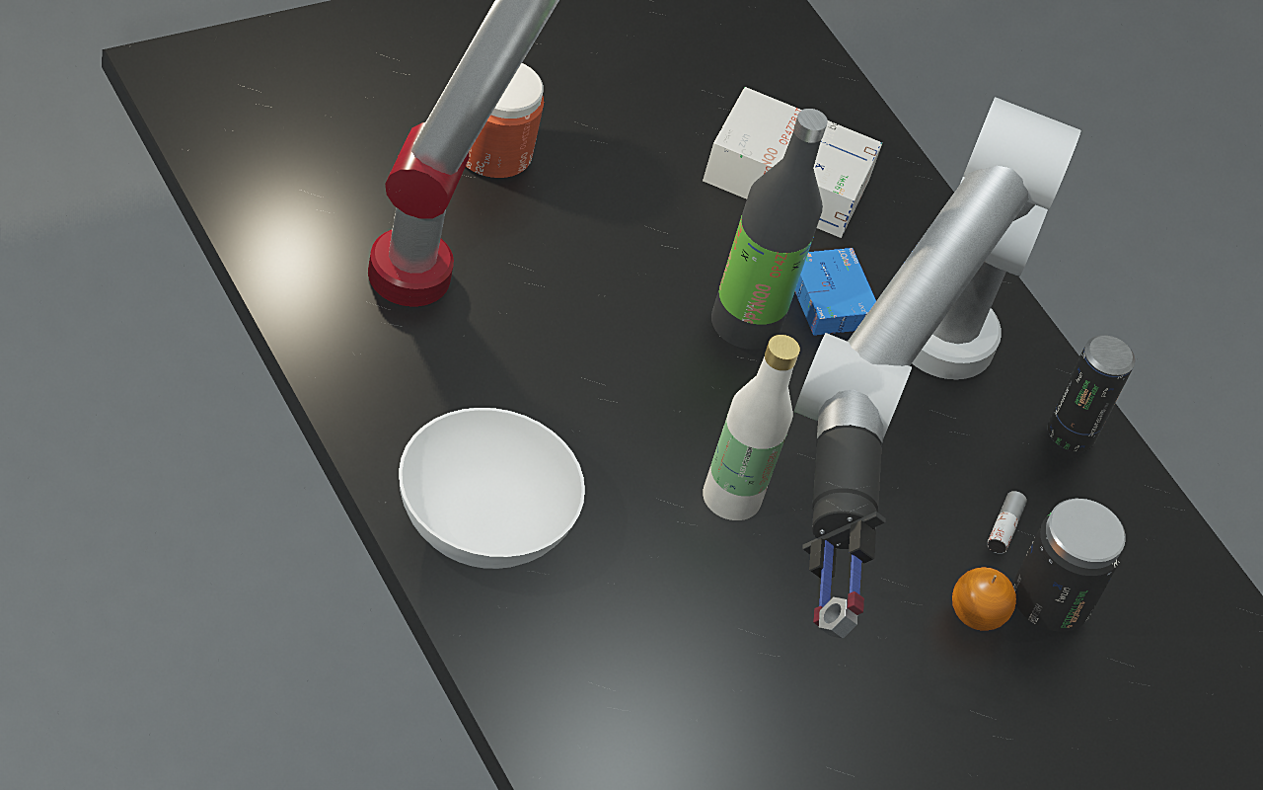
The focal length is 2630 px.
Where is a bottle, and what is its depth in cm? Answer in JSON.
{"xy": [753, 435], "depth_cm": 250.7}
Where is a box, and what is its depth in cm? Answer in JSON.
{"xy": [834, 291], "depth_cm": 279.3}
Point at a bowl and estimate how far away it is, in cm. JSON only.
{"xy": [490, 487], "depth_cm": 257.0}
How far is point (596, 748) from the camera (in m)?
2.41
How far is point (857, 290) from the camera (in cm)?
280.0
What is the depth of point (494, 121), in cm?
277.9
